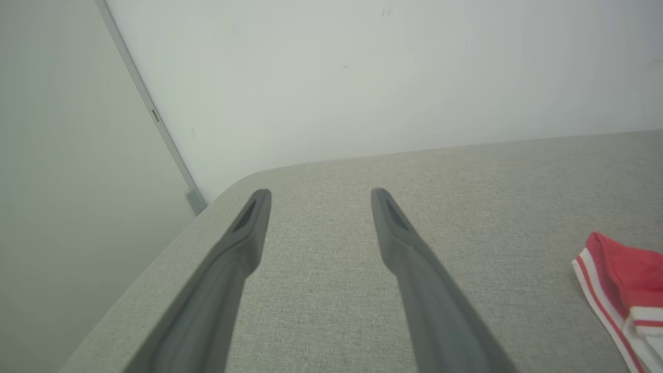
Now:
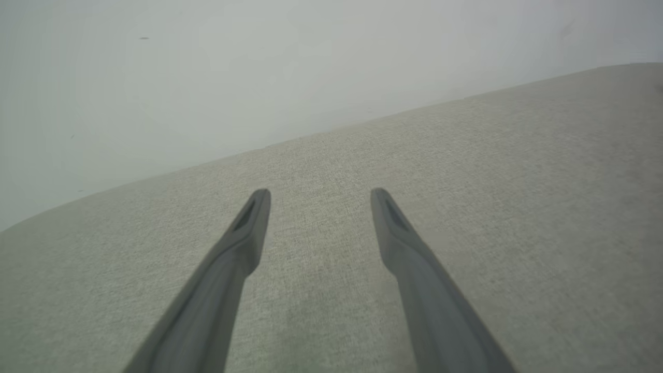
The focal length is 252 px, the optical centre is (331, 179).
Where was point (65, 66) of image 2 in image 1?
[293, 80]
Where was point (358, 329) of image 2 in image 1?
[514, 243]
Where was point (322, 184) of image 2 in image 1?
[481, 177]
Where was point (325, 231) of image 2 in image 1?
[488, 201]
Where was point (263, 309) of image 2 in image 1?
[455, 228]
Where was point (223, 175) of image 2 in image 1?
[401, 163]
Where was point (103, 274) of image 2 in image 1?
[348, 201]
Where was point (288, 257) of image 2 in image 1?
[465, 209]
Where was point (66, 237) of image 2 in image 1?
[307, 182]
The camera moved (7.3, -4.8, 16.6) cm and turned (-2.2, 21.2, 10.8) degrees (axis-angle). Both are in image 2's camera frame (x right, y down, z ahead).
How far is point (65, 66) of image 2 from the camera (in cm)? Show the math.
In image 1: (293, 80)
Lens distortion: too large to triangulate
Estimated depth ≈ 39.7 cm
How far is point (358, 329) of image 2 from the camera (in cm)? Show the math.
In image 1: (514, 243)
Lens distortion: small
Without the rotation = (514, 243) rotated by (2.2, -21.2, -10.8) degrees = (403, 202)
Shift in y = 202 − 329 = -127 px
Pixels from centre = 202 − 179 = 23 px
Depth = (focal length × move down − pixels from centre × move ahead) / shift = (252 × (-4.8) − 23 × 16.6) / (-127) = (-1209.6 − 381.8) / (-127) = -1591.4 / (-127) = 12.5 cm
